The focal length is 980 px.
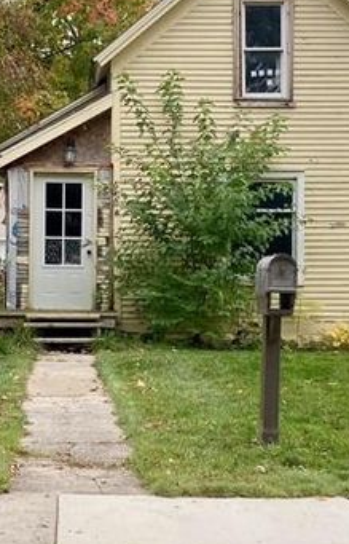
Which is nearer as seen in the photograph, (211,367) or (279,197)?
(211,367)

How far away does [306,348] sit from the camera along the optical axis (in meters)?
15.2

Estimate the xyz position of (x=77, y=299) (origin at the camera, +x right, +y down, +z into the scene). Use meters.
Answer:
(-1.51, 0.41, 15.31)

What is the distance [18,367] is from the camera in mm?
12002

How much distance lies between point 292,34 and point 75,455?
9.70 m

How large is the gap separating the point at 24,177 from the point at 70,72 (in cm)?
796

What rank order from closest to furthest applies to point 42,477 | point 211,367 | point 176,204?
point 42,477, point 211,367, point 176,204

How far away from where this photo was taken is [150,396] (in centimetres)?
976

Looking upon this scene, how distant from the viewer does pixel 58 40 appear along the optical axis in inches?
814

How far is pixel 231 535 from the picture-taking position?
17.8 ft

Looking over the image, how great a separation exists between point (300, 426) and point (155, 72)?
8.33 m

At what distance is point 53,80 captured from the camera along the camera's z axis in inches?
848

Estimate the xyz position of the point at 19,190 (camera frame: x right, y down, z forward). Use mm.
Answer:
(-2393, -1257, 15130)

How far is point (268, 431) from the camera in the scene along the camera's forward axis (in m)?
7.44

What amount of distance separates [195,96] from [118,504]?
33.3 feet

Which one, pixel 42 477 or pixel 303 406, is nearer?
pixel 42 477

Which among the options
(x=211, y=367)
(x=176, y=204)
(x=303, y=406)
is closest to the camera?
(x=303, y=406)

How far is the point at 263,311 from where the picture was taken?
749 cm

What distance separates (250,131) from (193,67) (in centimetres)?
135

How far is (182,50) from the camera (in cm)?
1515

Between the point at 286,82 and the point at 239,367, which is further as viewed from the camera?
the point at 286,82

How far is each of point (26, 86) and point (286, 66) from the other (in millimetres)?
4826

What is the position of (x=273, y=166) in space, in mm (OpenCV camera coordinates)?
(1550, -1650, 15363)
